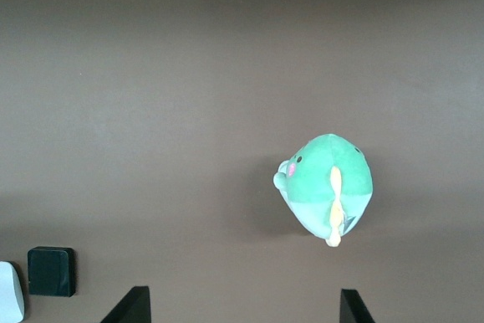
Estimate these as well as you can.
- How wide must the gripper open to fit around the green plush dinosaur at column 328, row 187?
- ~11.0 centimeters
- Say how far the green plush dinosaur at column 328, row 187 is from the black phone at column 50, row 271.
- ~50.5 centimeters
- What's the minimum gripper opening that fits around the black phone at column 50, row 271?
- ~7.7 centimeters
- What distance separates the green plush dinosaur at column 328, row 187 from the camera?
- ~36.1 centimeters
